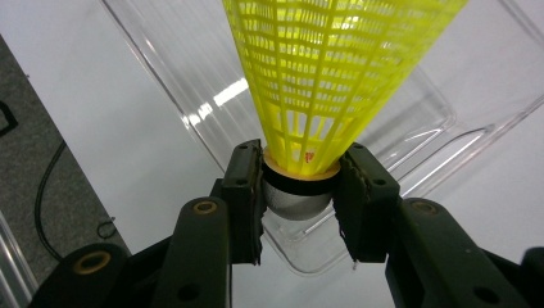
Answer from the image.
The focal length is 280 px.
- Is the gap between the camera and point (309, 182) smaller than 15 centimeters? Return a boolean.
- True
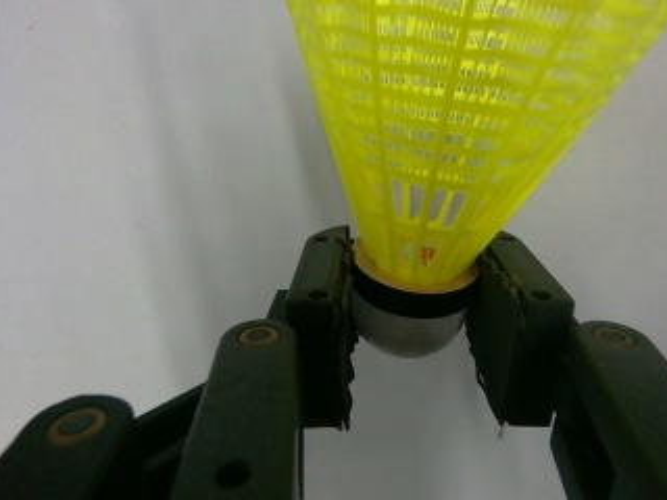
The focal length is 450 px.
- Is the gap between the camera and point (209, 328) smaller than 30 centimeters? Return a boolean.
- True
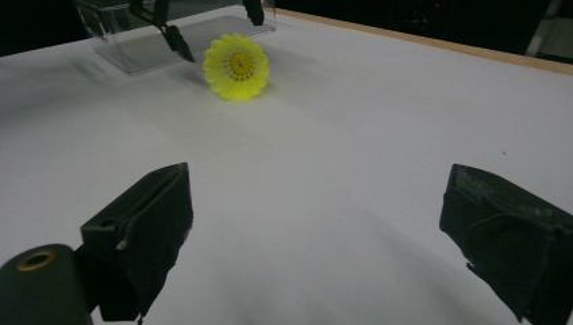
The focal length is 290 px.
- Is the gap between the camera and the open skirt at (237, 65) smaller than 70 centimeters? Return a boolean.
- True
